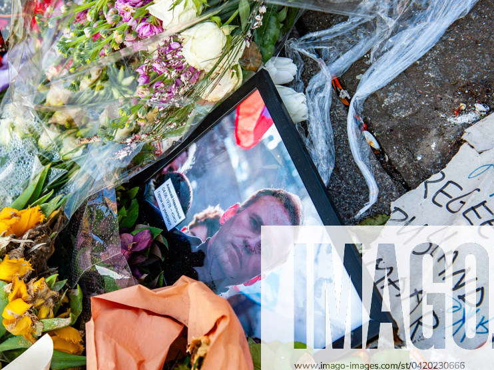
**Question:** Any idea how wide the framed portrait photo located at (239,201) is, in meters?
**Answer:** Approx. 0.254 m

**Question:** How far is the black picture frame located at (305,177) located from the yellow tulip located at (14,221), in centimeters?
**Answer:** Approx. 29.5 cm

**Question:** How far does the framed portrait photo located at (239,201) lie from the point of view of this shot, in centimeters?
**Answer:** Approx. 58.8 cm

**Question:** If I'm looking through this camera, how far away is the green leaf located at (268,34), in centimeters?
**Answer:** Approx. 58.9 cm

